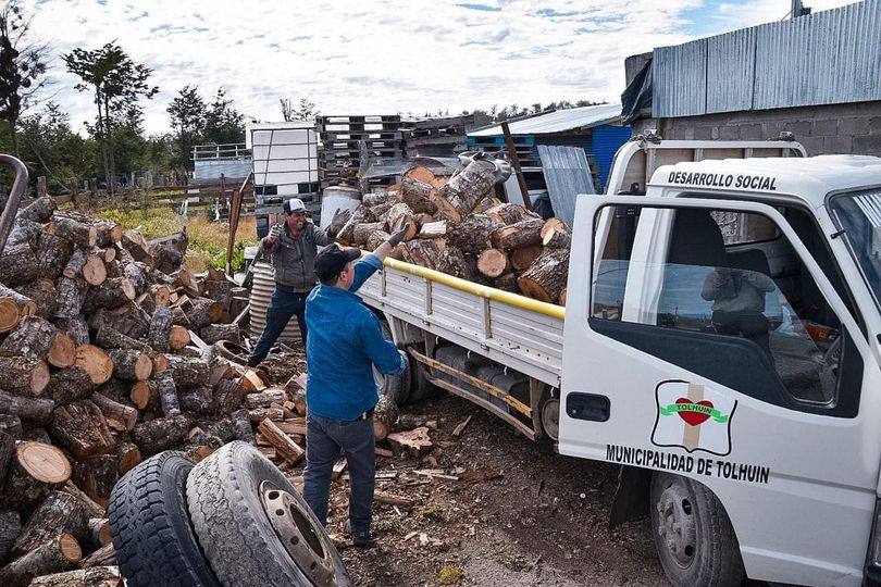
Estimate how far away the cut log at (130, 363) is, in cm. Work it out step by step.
Edge pixels: (113, 365), (153, 365)
Real span ~ 30.7 cm
Span in pixels = 153 - 113 = 40 px
Focal length ~ 780 px
Depth = focal length * real span / span in pixels = 780 * 30.7 / 40 = 598.6 cm
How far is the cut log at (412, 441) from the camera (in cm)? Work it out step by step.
Edge pixels: (388, 441), (432, 441)
Real span ~ 35.5 cm
Span in pixels = 432 - 388 = 44 px
Depth = focal length * real span / span in pixels = 780 * 35.5 / 44 = 629.3 cm
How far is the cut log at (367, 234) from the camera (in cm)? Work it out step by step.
Edge pixels: (353, 235), (386, 235)
Real span ~ 37.6 cm
Span in pixels = 386 - 353 = 33 px
Depth = focal length * real span / span in pixels = 780 * 37.6 / 33 = 888.7 cm
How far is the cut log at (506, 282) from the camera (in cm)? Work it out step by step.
Edge pixels: (494, 282), (517, 282)
Real span ~ 20.0 cm
Span in pixels = 517 - 494 = 23 px
Depth = focal length * real span / span in pixels = 780 * 20.0 / 23 = 678.3 cm
